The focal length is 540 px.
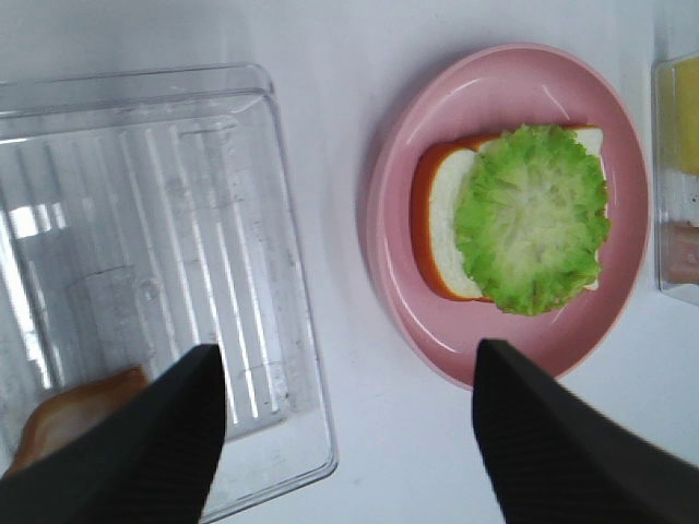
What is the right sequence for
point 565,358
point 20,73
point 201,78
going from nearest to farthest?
1. point 20,73
2. point 201,78
3. point 565,358

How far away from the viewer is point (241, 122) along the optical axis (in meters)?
0.276

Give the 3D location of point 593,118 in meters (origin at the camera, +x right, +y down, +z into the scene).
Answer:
(0.159, -0.078, 0.352)

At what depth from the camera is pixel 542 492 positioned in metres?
0.086

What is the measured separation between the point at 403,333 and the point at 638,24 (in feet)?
0.932

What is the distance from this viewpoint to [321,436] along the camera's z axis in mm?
319

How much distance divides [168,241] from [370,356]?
0.138 meters

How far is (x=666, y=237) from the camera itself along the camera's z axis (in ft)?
1.363

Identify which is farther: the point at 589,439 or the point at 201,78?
the point at 201,78

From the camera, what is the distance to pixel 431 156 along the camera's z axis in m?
0.313

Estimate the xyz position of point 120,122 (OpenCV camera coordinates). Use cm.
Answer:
(-10.6, -5.4, 25.3)

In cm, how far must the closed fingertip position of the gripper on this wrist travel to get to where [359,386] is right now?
21.4

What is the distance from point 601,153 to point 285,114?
0.706 feet

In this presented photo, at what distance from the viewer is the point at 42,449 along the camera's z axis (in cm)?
23.4

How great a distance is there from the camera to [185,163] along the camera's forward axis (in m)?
0.267

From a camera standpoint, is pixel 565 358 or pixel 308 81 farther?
pixel 565 358

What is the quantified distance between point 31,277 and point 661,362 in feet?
1.493

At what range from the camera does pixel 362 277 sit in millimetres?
318

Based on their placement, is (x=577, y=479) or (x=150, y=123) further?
(x=150, y=123)

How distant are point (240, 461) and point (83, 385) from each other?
94mm

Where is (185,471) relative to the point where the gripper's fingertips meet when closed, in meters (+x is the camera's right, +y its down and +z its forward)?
(-0.028, 0.009, -0.026)

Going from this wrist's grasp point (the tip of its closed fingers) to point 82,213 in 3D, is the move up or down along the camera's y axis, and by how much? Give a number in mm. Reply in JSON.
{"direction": "up", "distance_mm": 43}

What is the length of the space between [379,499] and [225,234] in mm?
197

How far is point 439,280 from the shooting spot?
0.317 metres

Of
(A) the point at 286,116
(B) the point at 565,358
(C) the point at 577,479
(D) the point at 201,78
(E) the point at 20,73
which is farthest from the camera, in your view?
(B) the point at 565,358

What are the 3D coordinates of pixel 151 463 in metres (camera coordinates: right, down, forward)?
(-0.028, 0.033, 0.079)

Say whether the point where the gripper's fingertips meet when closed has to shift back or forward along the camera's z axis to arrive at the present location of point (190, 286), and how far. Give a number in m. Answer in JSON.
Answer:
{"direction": "forward", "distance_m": 0.155}
